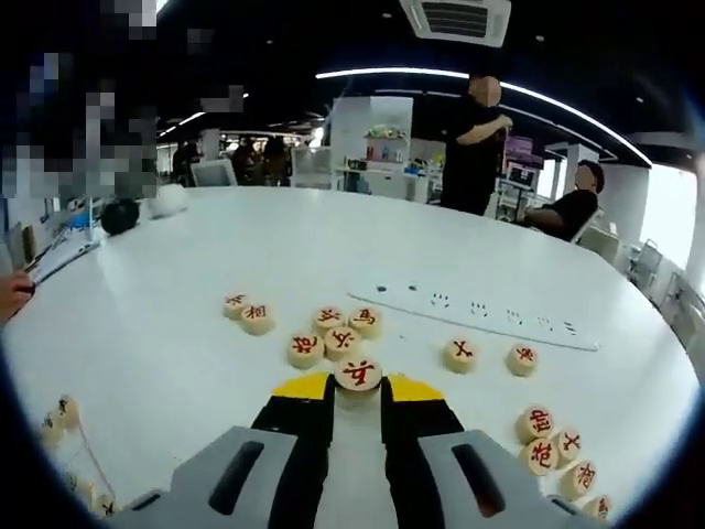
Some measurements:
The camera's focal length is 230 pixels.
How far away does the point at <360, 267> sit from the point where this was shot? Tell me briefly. That's 28.2 cm.
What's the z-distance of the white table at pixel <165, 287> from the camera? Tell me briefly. Somewhere near 20.4 cm.
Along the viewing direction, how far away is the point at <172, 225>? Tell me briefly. Estimated at 42.1 cm.
